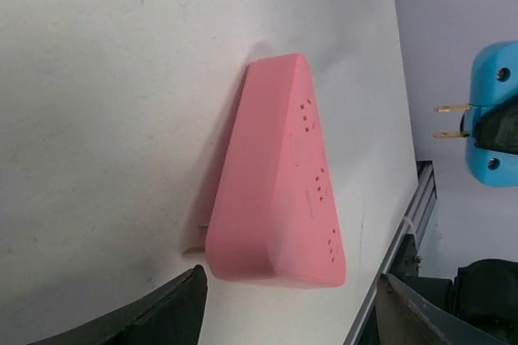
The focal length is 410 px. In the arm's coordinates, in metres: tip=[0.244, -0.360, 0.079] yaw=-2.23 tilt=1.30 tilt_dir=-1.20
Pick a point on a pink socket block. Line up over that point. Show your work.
Pink socket block: pixel (274, 229)
Where the gripper would land: (159, 275)
Error right in the picture: about 0.018 m
Error up in the picture: about 0.020 m
Picture right, in the arm's axes = (cos(yaw), sin(yaw)) = (cos(-2.23), sin(-2.23)) = (-0.612, -0.790)
Picture up, in the arm's axes = (-sin(yaw), cos(yaw)) = (0.790, -0.612)
Move = error right * picture right + error up * picture up = 0.018 * (-0.612, -0.790) + 0.020 * (0.790, -0.612) = (0.005, -0.026) m
Target = tip + move = (0.244, -0.360) + (0.005, -0.026) = (0.249, -0.386) m
Distance to move = sqrt(0.005^2 + (-0.026)^2) = 0.026 m
Lined up to begin with (within 0.02 m)? 0.026 >= 0.02, so no
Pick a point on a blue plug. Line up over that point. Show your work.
Blue plug: pixel (507, 68)
Where the gripper would land: (159, 275)
Error right in the picture: about 0.059 m
Error up in the picture: about 0.092 m
Picture right, in the arm's axes = (cos(yaw), sin(yaw)) = (cos(-2.23), sin(-2.23)) = (-0.612, -0.790)
Picture up, in the arm's axes = (-sin(yaw), cos(yaw)) = (0.790, -0.612)
Move = error right * picture right + error up * picture up = 0.059 * (-0.612, -0.790) + 0.092 * (0.790, -0.612) = (0.037, -0.103) m
Target = tip + move = (0.244, -0.360) + (0.037, -0.103) = (0.281, -0.463) m
Distance to move = sqrt(0.037^2 + (-0.103)^2) = 0.109 m
Lined up to begin with (within 0.02 m)? 0.109 >= 0.02, so no
